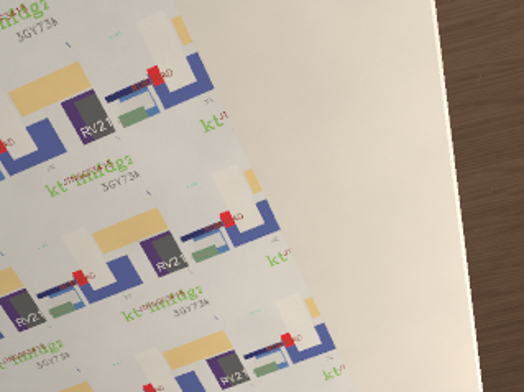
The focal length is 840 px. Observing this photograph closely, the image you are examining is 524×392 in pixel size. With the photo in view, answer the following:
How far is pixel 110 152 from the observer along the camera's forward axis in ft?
1.120

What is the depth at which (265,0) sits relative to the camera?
0.318 m

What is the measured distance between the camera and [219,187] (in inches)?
13.90

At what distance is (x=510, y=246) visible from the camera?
1373mm

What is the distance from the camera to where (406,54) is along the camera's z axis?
0.333 m

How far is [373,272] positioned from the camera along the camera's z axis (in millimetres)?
380

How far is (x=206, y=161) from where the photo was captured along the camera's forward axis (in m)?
0.347

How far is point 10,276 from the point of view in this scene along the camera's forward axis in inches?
14.36
